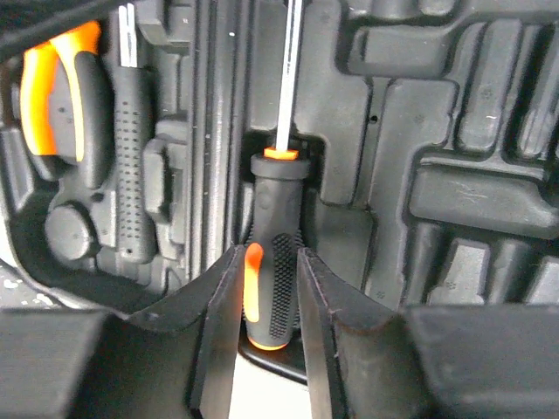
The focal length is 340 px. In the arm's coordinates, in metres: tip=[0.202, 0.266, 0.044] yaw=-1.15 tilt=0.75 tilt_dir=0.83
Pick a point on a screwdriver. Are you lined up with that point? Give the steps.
Screwdriver: at (272, 205)
Where the gripper would land if lowered vertically: (273, 251)
Gap right in the picture ≈ 0.001 m
Gap up in the picture ≈ 0.022 m
Picture right, in the arm's axes = (cos(yaw), sin(yaw)) = (cos(-1.15), sin(-1.15)) = (0.408, -0.913)
Picture up, in the arm's axes = (-sin(yaw), cos(yaw)) = (0.913, 0.408)
Move = gap right × picture right + gap up × picture up = 0.001 × (0.408, -0.913) + 0.022 × (0.913, 0.408) = (0.020, 0.008) m
Goal = tip + move = (0.202, 0.266) + (0.020, 0.008) = (0.222, 0.274) m
Distance to move = √(0.020² + 0.008²) = 0.022 m
Lined up (within 0.02 m)? 0.022 ≥ 0.02, so no
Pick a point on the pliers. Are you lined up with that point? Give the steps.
Pliers: at (37, 98)
Where the gripper would land if lowered vertically: (273, 251)
Gap right in the picture ≈ -0.140 m
Gap up in the picture ≈ 0.072 m
Picture right, in the arm's axes = (cos(yaw), sin(yaw)) = (cos(-1.15), sin(-1.15)) = (0.408, -0.913)
Picture up, in the arm's axes = (-sin(yaw), cos(yaw)) = (0.913, 0.408)
Move = gap right × picture right + gap up × picture up = -0.140 × (0.408, -0.913) + 0.072 × (0.913, 0.408) = (0.009, 0.157) m
Goal = tip + move = (0.202, 0.266) + (0.009, 0.157) = (0.211, 0.423) m
Distance to move = √(0.009² + 0.157²) = 0.157 m
Lined up (within 0.02 m)? 0.157 ≥ 0.02, so no
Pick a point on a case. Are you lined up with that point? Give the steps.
Case: at (454, 201)
Where the gripper would land if lowered vertically: (273, 251)
Gap right in the picture ≈ 0.073 m
Gap up in the picture ≈ 0.026 m
Picture right, in the arm's axes = (cos(yaw), sin(yaw)) = (cos(-1.15), sin(-1.15)) = (0.408, -0.913)
Picture up, in the arm's axes = (-sin(yaw), cos(yaw)) = (0.913, 0.408)
Move = gap right × picture right + gap up × picture up = 0.073 × (0.408, -0.913) + 0.026 × (0.913, 0.408) = (0.054, -0.056) m
Goal = tip + move = (0.202, 0.266) + (0.054, -0.056) = (0.256, 0.210) m
Distance to move = √(0.054² + (-0.056)²) = 0.078 m
Lined up (within 0.02 m)? 0.078 ≥ 0.02, so no
